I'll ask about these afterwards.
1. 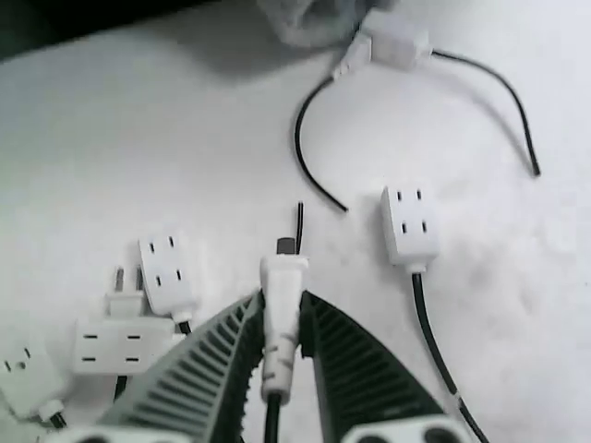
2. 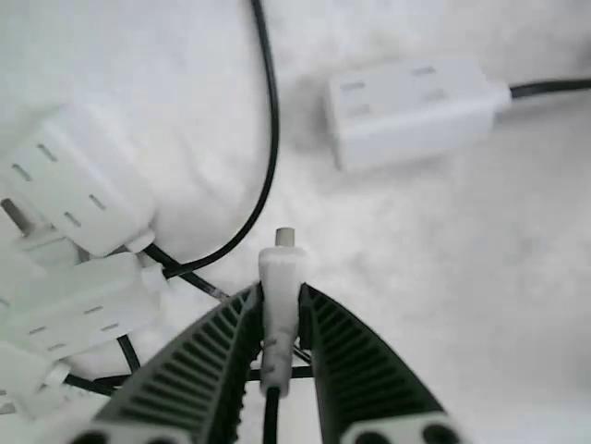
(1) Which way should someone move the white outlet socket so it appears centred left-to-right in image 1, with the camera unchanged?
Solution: right
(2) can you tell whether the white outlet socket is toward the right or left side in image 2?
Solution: right
